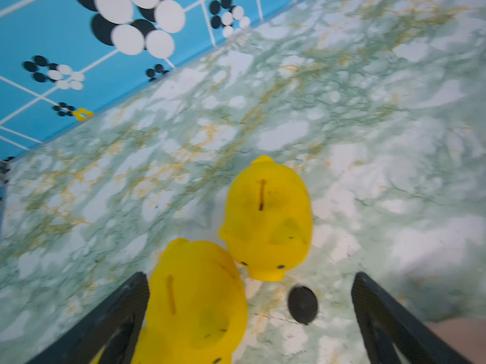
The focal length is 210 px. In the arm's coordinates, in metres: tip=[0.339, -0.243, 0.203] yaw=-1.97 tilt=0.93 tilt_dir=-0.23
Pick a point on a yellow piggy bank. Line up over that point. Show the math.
Yellow piggy bank: at (265, 232)
Spot straight below the gripper: (273, 277)
Offset right in the picture ~ -0.003 m
Offset up in the picture ~ 0.035 m
Picture right, in the arm's axes = (cos(yaw), sin(yaw)) = (cos(-1.97), sin(-1.97)) = (-0.389, -0.921)
Picture up, in the arm's axes = (-sin(yaw), cos(yaw)) = (0.921, -0.389)
Move = offset right * picture right + offset up * picture up = -0.003 * (-0.389, -0.921) + 0.035 * (0.921, -0.389) = (0.033, -0.011) m
Goal = tip + move = (0.339, -0.243) + (0.033, -0.011) = (0.372, -0.254) m
Distance to move = sqrt(0.033**2 + (-0.011)**2) = 0.035 m
Lined up to begin with (within 0.02 m)? 0.035 >= 0.02, so no
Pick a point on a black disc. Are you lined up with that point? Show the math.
Black disc: at (303, 308)
Spot straight below the gripper: (273, 277)
Offset right in the picture ~ 0.024 m
Offset up in the picture ~ -0.031 m
Picture right, in the arm's axes = (cos(yaw), sin(yaw)) = (cos(-1.97), sin(-1.97)) = (-0.389, -0.921)
Picture up, in the arm's axes = (-sin(yaw), cos(yaw)) = (0.921, -0.389)
Move = offset right * picture right + offset up * picture up = 0.024 * (-0.389, -0.921) + (-0.031) * (0.921, -0.389) = (-0.038, -0.010) m
Goal = tip + move = (0.339, -0.243) + (-0.038, -0.010) = (0.301, -0.253) m
Distance to move = sqrt((-0.038)**2 + (-0.010)**2) = 0.039 m
Lined up (within 0.02 m)? 0.039 >= 0.02, so no
